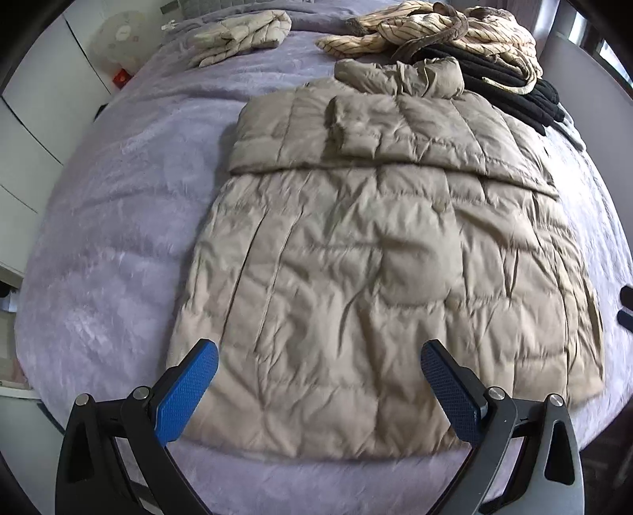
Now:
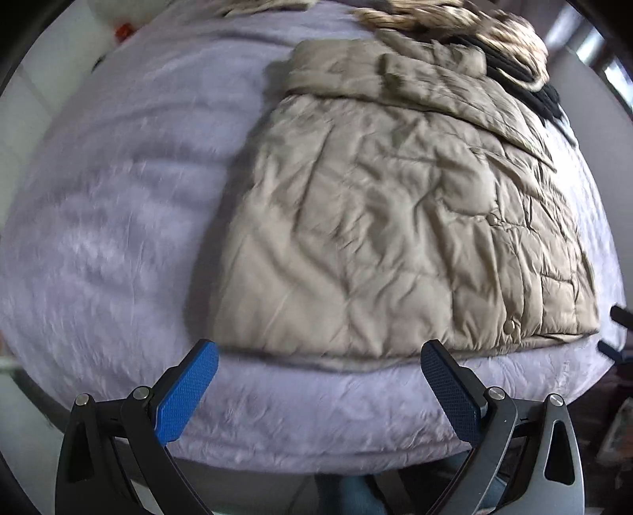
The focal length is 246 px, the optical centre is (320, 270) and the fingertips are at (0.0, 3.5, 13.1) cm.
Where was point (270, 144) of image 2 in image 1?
[202, 250]
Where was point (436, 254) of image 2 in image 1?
[363, 361]
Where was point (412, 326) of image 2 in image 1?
[325, 437]
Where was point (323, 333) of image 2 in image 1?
[242, 436]
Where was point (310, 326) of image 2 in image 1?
[231, 430]
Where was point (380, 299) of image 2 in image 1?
[294, 411]
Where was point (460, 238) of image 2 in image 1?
[395, 341]
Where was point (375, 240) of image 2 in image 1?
[291, 354]
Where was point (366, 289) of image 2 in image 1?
[280, 404]
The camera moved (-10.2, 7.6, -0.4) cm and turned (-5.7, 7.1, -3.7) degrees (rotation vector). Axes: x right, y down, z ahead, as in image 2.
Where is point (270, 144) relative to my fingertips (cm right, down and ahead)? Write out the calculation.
Match in image 1: (202, 250)
Lens distortion: large, but it mostly cancels out here
With the camera's turn undone = (202, 250) rotated by (5.7, -7.1, 3.7) degrees = (162, 213)
Parallax in x = 162 − 270 = -108 px
Pixels from centre = 162 − 320 = -158 px
Depth = (focal length × move right − pixels from centre × move ahead) / parallax = (246 × (-10.2) − (-158) × (-0.4)) / (-108) = (-2509.2 − 63.2) / (-108) = -2572.4 / (-108) = 23.8 cm
Right of the camera ≈ -5.3 cm
Down from the camera ≈ -13.6 cm
From the fingertips = (right, down, depth) − fingertips = (-5.3, -13.6, 23.8) − (0.0, 3.5, 13.1) = (-5.3, -17.1, 10.7) cm
Would the fingertips close on that exact spot? no
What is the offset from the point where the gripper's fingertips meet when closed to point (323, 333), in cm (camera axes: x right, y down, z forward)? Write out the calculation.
Match in image 1: (242, 436)
Lens distortion: too large to triangulate
Estimated depth ≈ 18.1 cm
Right of the camera ≈ 0.3 cm
Down from the camera ≈ 4.8 cm
From the fingertips = (right, down, depth) − fingertips = (0.3, 4.8, 18.1) − (0.0, 3.5, 13.1) = (0.3, 1.3, 5.0) cm
Would the fingertips close on that exact spot? no
